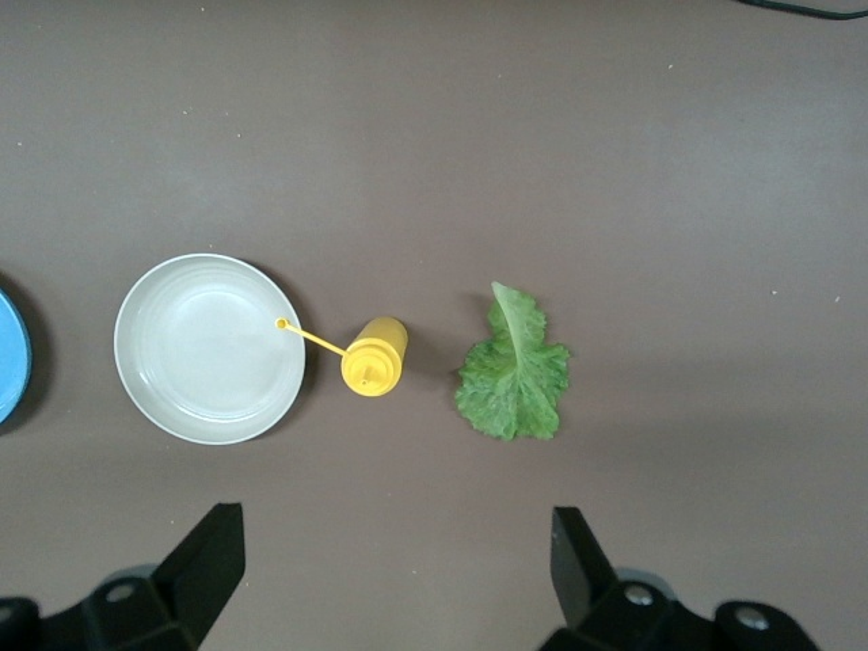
### Starting at the yellow squeeze bottle at pixel (373, 356) in the picture, which horizontal direction leads away from the green lettuce leaf, right or left?
left

### Sweeping a sheet leftward across the whole view, which ends up covered first: the green lettuce leaf or the yellow squeeze bottle at pixel (373, 356)?
the green lettuce leaf

